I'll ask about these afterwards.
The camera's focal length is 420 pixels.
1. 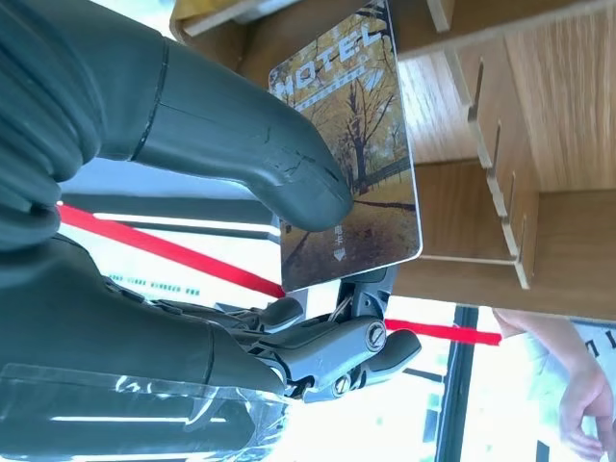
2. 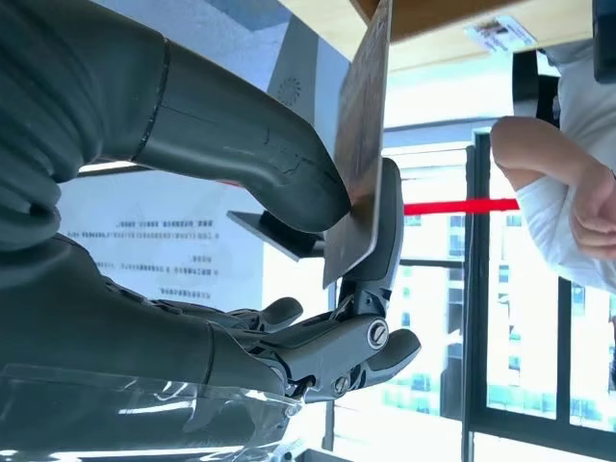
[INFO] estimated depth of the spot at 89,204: 441.3 cm
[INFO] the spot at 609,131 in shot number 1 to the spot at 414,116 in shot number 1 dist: 8.4 cm
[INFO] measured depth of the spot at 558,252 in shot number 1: 18.9 cm
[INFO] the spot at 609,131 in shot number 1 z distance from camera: 16.2 cm
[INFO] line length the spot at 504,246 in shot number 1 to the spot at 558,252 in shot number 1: 3.3 cm
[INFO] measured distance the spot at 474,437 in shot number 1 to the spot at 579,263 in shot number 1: 343.3 cm
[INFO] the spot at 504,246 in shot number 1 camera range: 18.1 cm
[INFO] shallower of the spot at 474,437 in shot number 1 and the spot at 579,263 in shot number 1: the spot at 579,263 in shot number 1
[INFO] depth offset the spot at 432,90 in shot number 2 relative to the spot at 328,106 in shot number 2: 122.1 cm
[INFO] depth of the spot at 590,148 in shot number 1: 17.2 cm
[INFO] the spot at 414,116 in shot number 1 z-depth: 19.8 cm
